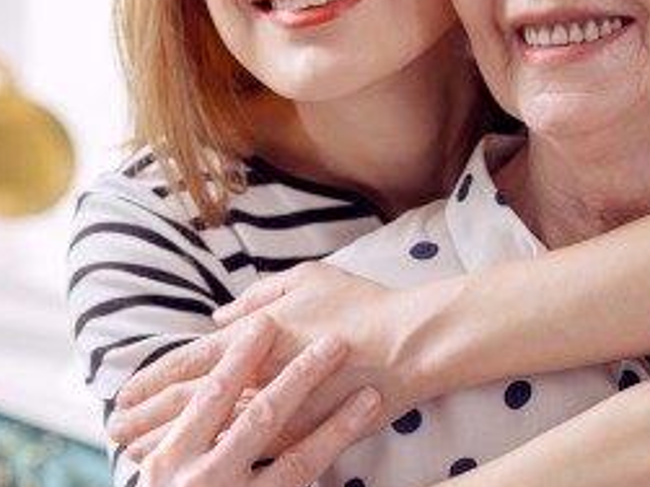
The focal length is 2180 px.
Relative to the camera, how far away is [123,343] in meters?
1.31

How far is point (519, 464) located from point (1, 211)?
1673 mm

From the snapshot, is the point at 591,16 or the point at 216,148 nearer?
the point at 591,16

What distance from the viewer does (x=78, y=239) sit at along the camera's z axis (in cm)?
138

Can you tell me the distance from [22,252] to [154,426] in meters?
1.73

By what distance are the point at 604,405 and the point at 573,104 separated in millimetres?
163

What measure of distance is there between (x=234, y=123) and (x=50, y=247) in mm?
1618

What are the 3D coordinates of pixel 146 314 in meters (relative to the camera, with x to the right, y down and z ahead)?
(-0.11, 0.04, 1.32)

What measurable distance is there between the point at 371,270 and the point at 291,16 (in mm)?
159

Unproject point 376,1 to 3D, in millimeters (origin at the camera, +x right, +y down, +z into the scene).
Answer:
(30, -142, 1283)

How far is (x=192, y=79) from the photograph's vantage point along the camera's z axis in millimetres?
1387

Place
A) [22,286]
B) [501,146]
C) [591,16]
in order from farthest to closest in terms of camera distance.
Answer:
[22,286]
[501,146]
[591,16]

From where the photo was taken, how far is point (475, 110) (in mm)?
1431

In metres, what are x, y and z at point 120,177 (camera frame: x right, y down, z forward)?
(-0.13, -0.04, 1.42)

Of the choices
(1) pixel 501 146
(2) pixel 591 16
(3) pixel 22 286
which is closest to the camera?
(2) pixel 591 16

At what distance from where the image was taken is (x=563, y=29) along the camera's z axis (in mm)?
1165

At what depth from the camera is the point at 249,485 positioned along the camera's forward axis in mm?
1195

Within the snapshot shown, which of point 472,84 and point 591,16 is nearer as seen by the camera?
point 591,16

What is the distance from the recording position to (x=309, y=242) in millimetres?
1387

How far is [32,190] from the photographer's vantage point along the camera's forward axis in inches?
109

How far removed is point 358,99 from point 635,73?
0.27 metres

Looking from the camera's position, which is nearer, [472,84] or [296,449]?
[296,449]

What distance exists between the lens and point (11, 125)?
2776 mm
